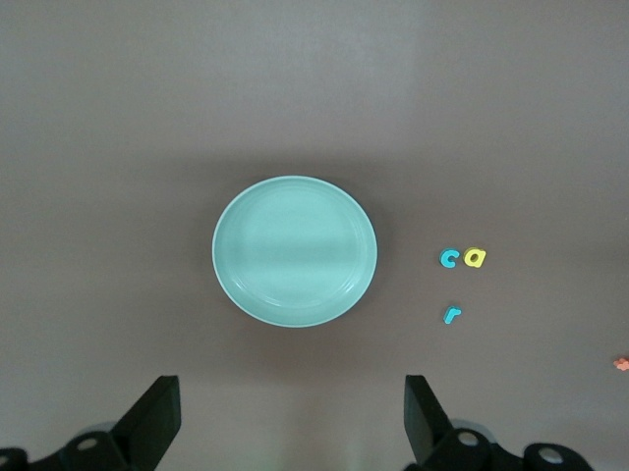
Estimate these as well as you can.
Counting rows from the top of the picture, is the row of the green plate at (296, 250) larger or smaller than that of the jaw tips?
smaller
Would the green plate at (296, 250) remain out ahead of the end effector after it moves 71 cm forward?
no
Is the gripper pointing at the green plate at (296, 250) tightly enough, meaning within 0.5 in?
no
